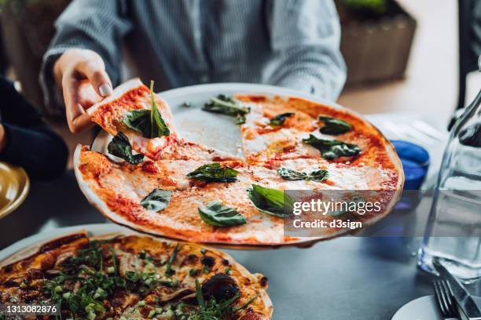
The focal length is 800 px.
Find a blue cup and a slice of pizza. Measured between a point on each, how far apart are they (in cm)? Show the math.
Blue cup: at (411, 172), depth: about 80.2 cm
Slice of pizza: at (145, 125), depth: about 78.1 cm
Gap in the image plane: about 26.8 cm
Depth gap = 80.2 - 78.1 = 2.1 cm
Straight-line distance = sqrt(gap in the image plane^2 + depth gap^2) = sqrt(26.8^2 + 2.1^2) = 26.9 cm
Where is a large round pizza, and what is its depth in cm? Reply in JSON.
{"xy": [227, 180], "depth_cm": 75.3}
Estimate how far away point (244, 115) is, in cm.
86.0
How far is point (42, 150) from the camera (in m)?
0.94
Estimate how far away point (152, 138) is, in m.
0.78
